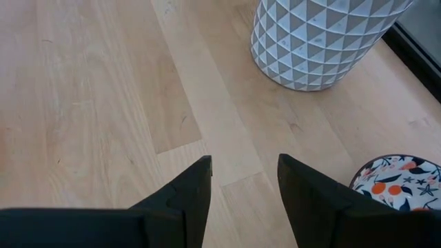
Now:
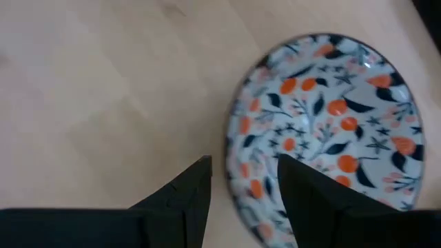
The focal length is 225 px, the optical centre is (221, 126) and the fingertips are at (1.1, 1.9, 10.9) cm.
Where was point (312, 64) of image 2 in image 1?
[398, 174]
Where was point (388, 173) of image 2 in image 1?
out of view
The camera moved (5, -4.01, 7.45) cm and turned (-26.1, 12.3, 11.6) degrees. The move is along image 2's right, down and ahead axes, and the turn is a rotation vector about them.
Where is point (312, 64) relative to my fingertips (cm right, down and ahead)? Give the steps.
In image 1: (398, 174)
Lens distortion: small, but there's too little parallax to triangulate reliably
Depth by eye ≈ 13.8 cm
Right of the camera = (x - centre x) * depth / focal length = (312 - 221) * 13.8 / 225 = 5.6 cm
Down from the camera = (y - centre y) * depth / focal length = (64 - 126) * 13.8 / 225 = -3.8 cm
From the fingertips = (right, down, depth) - fingertips = (5.6, -3.8, 13.8) - (1.1, 1.9, 10.9) = (4.5, -5.7, 2.9) cm
Between the fingers? no
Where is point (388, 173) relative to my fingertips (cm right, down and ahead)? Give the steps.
In image 1: out of view, so can't triangulate
Depth by eye ≈ 13.8 cm
Right of the camera ≈ 10.4 cm
Down from the camera ≈ 2.9 cm
From the fingertips = (right, down, depth) - fingertips = (10.4, 2.9, 13.8) - (1.1, 1.9, 10.9) = (9.3, 1.0, 2.9) cm
Between the fingers? no
